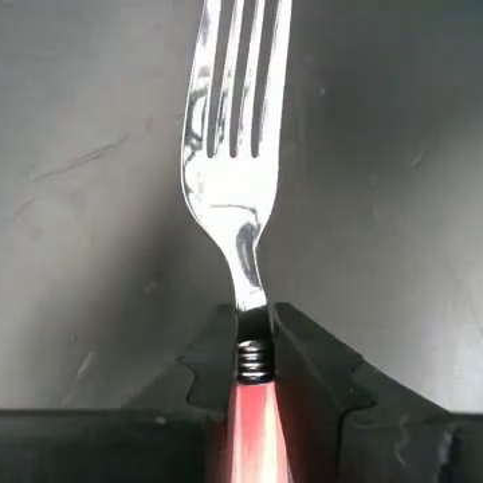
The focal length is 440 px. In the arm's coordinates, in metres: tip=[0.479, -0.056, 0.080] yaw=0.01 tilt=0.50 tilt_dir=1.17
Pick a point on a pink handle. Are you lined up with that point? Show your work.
Pink handle: at (256, 436)
Where the gripper would land: (195, 309)
Offset right in the picture ≈ 0.000 m
Offset up in the picture ≈ -0.026 m
Picture right, in the arm's axes = (cos(yaw), sin(yaw)) = (cos(0.01), sin(0.01)) = (1.000, 0.010)
Picture up, in the arm's axes = (-sin(yaw), cos(yaw)) = (-0.010, 1.000)
Move = offset right × picture right + offset up × picture up = 0.000 × (1.000, 0.010) + (-0.026) × (-0.010, 1.000) = (0.000, -0.026) m
Target = tip + move = (0.479, -0.056) + (0.000, -0.026) = (0.479, -0.082) m
Length of the move = √(0.000² + (-0.026)²) = 0.026 m
Lined up (within 0.02 m)? 0.026 ≥ 0.02, so no
